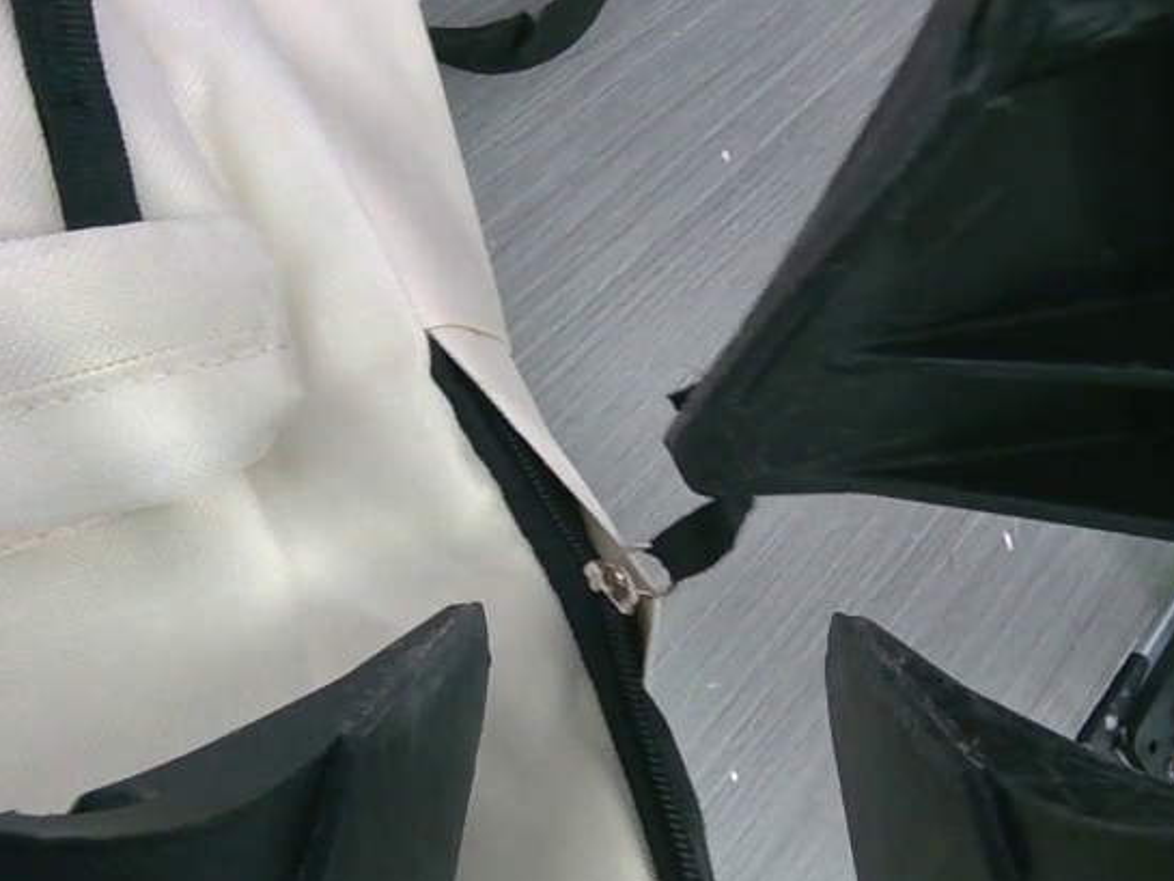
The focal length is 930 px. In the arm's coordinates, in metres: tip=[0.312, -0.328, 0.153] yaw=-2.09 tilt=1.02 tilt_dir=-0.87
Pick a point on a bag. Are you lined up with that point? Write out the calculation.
Bag: pixel (158, 453)
Spot straight below the gripper: (587, 621)
Gap right in the image: about -0.070 m
Gap up in the image: about 0.027 m
Image right, in the arm's axes = (cos(yaw), sin(yaw)) = (cos(-2.09), sin(-2.09)) = (-0.496, -0.868)
Image up, in the arm's axes = (-sin(yaw), cos(yaw)) = (0.868, -0.496)
Move = gap right * image right + gap up * image up = -0.070 * (-0.496, -0.868) + 0.027 * (0.868, -0.496) = (0.058, 0.047) m
New position = tip + move = (0.312, -0.328) + (0.058, 0.047) = (0.370, -0.281) m
Distance to move = sqrt(0.058^2 + 0.047^2) = 0.075 m
Lined up (within 0.02 m)? 0.075 >= 0.02, so no
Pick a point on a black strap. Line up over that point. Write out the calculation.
Black strap: pixel (500, 48)
Spot straight below the gripper: (587, 621)
Gap right in the image: about 0.018 m, ignoring height (the point only appears left of the landing spot because of the viewpoint)
Gap up in the image: about 0.164 m
Image right, in the arm's axes = (cos(yaw), sin(yaw)) = (cos(-2.09), sin(-2.09)) = (-0.496, -0.868)
Image up, in the arm's axes = (-sin(yaw), cos(yaw)) = (0.868, -0.496)
Move = gap right * image right + gap up * image up = 0.018 * (-0.496, -0.868) + 0.164 * (0.868, -0.496) = (0.133, -0.097) m
New position = tip + move = (0.312, -0.328) + (0.133, -0.097) = (0.445, -0.425) m
Distance to move = sqrt(0.133^2 + (-0.097)^2) = 0.165 m
Lined up already (within 0.02 m)? 0.165 >= 0.02, so no
